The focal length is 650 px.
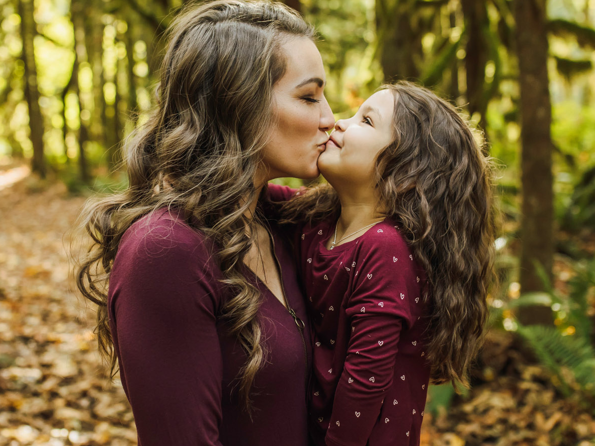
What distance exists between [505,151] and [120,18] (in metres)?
5.32

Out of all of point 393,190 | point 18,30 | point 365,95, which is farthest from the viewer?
point 18,30

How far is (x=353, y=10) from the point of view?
1323 cm

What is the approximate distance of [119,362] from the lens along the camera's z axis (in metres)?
1.51

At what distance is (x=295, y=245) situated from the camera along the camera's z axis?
198 cm

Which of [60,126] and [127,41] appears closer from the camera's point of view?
[127,41]

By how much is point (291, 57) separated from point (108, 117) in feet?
59.0

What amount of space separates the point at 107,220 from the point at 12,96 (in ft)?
76.0

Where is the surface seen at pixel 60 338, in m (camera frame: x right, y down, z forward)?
(-2.15, 1.04, 5.90)

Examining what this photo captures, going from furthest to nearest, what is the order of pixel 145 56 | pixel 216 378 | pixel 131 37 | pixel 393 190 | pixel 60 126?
pixel 60 126 → pixel 145 56 → pixel 131 37 → pixel 393 190 → pixel 216 378

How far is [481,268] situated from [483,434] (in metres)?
2.75

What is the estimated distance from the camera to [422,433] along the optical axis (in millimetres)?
4447

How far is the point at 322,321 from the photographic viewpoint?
179 centimetres

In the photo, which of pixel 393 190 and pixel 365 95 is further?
pixel 365 95

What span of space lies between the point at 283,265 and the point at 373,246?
0.90 feet

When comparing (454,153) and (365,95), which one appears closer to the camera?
(454,153)

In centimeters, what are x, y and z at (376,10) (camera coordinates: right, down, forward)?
(79, -212, 639)

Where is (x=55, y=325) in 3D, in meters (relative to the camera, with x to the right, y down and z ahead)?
(-2.33, 0.98, 6.25)

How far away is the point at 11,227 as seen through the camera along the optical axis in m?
11.4

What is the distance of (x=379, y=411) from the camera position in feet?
5.40

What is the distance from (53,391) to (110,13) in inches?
169

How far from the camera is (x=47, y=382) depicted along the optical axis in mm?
5029

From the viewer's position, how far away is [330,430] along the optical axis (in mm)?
1612
